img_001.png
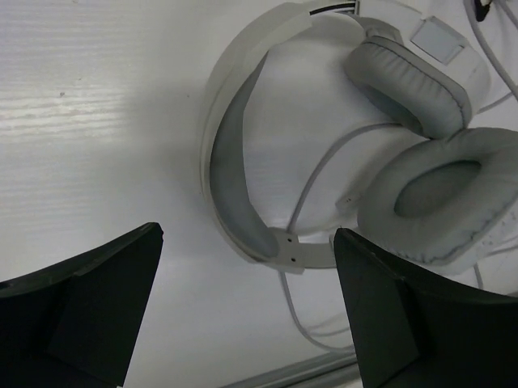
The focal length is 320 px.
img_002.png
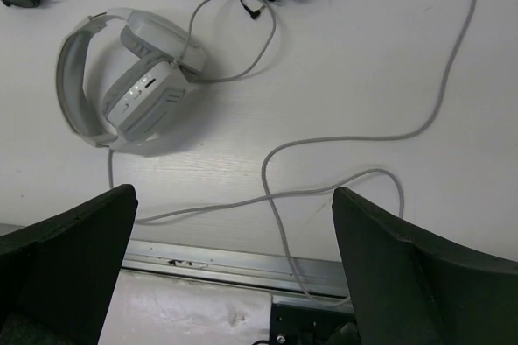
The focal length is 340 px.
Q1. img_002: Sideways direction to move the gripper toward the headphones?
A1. left

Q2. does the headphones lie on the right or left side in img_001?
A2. right

